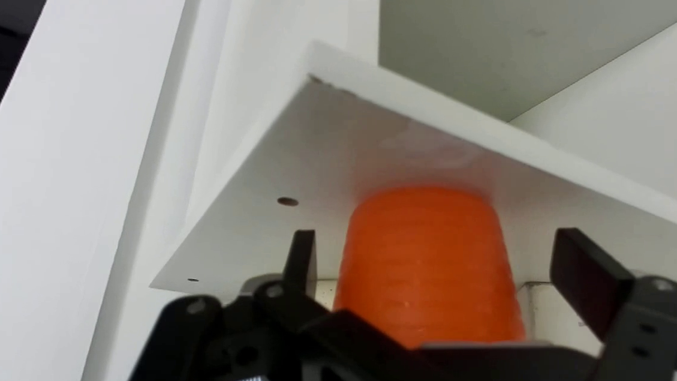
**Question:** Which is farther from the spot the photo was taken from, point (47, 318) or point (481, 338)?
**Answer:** Point (47, 318) is deeper.

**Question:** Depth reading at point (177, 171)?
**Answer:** That's 42 cm.

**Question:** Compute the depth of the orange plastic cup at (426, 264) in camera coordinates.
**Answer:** Close to 14 cm.

